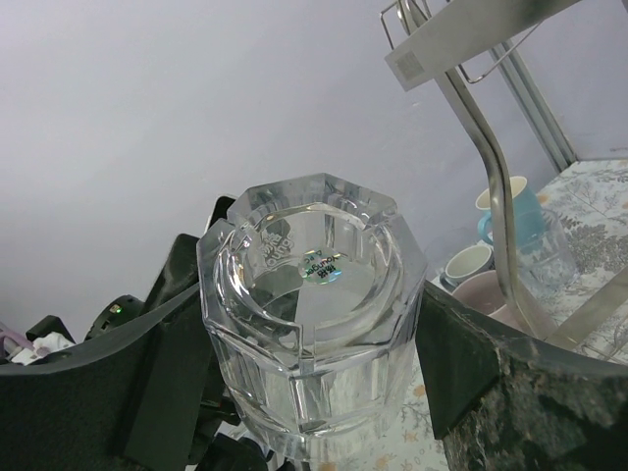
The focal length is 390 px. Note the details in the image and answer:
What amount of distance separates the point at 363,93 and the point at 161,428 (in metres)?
0.687

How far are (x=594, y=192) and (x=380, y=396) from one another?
0.677 metres

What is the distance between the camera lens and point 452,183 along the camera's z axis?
0.755 metres

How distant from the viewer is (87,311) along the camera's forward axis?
0.674 m

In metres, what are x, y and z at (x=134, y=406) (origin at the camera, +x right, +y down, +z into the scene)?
(-0.038, 0.035, 0.079)

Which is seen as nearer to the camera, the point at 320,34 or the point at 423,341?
the point at 423,341

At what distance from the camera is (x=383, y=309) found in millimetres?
103

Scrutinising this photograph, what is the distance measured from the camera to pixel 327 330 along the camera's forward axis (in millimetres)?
99

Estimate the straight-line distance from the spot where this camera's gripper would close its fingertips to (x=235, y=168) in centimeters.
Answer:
56.4

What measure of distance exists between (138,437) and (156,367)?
1.5cm

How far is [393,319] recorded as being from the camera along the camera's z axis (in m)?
0.103

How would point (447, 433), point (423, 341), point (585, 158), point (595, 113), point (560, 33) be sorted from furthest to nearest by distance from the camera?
point (585, 158) > point (595, 113) > point (560, 33) > point (423, 341) > point (447, 433)

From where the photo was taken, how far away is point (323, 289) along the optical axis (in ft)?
0.357

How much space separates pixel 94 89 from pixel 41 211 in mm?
220

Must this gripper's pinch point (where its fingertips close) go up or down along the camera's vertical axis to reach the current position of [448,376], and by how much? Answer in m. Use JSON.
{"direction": "down", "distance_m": 0.019}

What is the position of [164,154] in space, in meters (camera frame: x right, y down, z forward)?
(-0.260, -0.145, 0.650)

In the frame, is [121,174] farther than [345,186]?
Yes

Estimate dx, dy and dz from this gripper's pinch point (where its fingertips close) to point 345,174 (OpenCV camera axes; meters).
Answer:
(0.053, -0.141, 0.564)

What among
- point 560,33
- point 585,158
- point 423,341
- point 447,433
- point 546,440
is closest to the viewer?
point 546,440

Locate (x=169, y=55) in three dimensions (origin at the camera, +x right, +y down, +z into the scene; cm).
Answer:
(-24.2, -30.2, 62.2)

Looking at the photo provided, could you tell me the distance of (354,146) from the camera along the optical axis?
70.8 centimetres

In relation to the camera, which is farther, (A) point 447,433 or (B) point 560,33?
(B) point 560,33

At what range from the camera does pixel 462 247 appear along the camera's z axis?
0.781m

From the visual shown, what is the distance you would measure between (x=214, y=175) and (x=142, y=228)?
155mm

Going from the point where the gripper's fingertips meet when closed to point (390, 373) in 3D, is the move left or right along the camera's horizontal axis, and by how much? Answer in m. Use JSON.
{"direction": "right", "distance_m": 0.022}

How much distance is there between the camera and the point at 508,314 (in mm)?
412

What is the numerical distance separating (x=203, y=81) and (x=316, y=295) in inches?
24.83
